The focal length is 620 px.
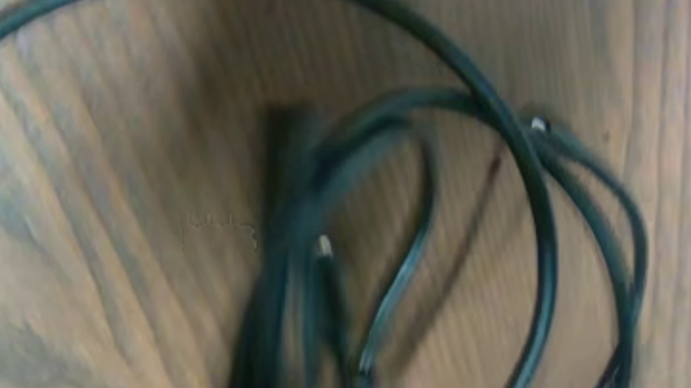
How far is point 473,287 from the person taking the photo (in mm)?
222

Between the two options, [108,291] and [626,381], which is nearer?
[108,291]

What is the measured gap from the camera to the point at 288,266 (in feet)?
0.58

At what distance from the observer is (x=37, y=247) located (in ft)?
0.47

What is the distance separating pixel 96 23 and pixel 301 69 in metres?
0.05

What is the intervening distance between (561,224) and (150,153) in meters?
0.15

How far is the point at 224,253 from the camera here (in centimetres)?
16.9

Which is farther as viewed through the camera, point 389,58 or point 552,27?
point 552,27

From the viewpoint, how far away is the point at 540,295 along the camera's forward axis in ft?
0.80

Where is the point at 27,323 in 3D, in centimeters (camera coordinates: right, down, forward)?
(-8.0, 3.3, 14.7)

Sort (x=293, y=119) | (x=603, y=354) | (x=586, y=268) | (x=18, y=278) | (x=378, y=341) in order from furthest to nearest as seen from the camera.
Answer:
1. (x=603, y=354)
2. (x=586, y=268)
3. (x=378, y=341)
4. (x=293, y=119)
5. (x=18, y=278)

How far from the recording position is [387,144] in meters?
0.18

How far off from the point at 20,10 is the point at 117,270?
0.07m

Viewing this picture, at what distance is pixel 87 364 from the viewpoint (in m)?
0.16

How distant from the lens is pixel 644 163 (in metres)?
0.25

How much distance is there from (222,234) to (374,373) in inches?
3.09

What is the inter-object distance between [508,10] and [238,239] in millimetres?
107

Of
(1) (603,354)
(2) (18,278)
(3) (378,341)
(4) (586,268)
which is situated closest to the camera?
(2) (18,278)

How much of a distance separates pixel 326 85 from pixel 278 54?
1.7 cm

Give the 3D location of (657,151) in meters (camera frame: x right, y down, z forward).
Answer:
(0.120, -0.016, 0.252)

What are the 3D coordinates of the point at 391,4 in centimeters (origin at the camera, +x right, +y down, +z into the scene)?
(1.2, -5.1, 17.3)

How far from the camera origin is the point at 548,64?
0.689 feet
